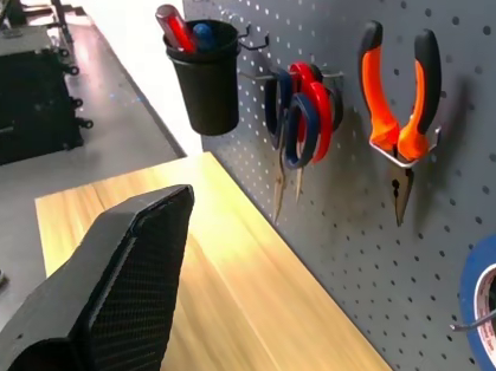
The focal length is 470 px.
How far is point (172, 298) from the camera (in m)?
0.090
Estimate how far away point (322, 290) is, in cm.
56.4
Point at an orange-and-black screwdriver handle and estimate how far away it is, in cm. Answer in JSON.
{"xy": [385, 129], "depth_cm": 30.3}
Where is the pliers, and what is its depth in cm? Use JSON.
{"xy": [404, 144], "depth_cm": 29.5}
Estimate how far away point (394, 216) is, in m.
0.379
